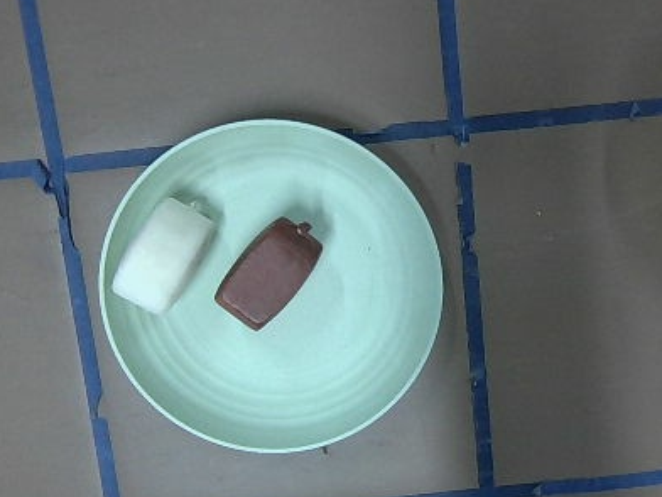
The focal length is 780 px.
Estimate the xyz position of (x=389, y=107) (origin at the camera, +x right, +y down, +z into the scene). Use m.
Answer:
(0.035, -0.085, 0.468)

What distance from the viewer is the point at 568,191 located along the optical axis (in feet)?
1.54

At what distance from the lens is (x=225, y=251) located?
0.48 meters

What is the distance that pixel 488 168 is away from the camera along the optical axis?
0.47 meters

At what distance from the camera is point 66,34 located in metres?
0.47

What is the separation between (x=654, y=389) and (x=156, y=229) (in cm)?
32.5

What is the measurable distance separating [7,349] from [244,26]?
249 mm

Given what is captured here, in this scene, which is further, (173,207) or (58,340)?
(58,340)

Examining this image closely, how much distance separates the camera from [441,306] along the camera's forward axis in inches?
18.17

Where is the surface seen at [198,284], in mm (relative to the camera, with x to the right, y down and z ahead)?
(-81, 22, 489)

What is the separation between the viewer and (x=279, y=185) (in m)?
0.48

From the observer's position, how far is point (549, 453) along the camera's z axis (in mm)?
501

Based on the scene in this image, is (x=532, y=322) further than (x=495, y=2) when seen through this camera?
Yes

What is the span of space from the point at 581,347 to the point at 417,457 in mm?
128

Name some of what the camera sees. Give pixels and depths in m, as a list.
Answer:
- white bun (162, 257): 0.449 m
- red-brown bun (269, 274): 0.444 m

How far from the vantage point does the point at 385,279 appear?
0.48 m

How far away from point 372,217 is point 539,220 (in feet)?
0.34
